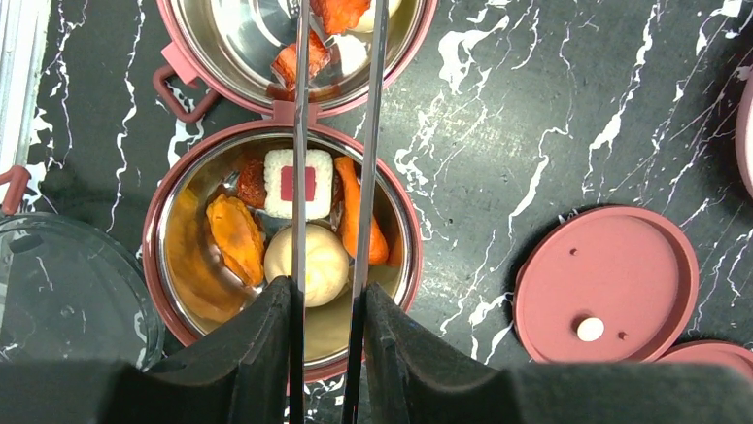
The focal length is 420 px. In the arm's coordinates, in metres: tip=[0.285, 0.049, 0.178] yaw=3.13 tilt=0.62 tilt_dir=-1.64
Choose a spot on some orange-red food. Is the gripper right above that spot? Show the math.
Orange-red food: pixel (285, 63)
Where the gripper would land: (321, 220)
Error right in the image ≈ -0.021 m
Error up in the image ≈ 0.092 m
Image right, in the arm's axes = (cos(yaw), sin(yaw)) = (cos(3.13), sin(3.13)) = (-1.000, 0.012)
Image up, in the arm's axes = (-sin(yaw), cos(yaw)) = (-0.012, -1.000)
Move = error right × image right + error up × image up = -0.021 × (-1.000, 0.012) + 0.092 × (-0.012, -1.000) = (0.020, -0.092) m
Goal = tip + move = (0.285, 0.049) + (0.020, -0.092) = (0.305, -0.043) m
Distance to move = √(0.020² + (-0.092)²) = 0.094 m
Lined up (within 0.02 m)? 0.094 ≥ 0.02, so no
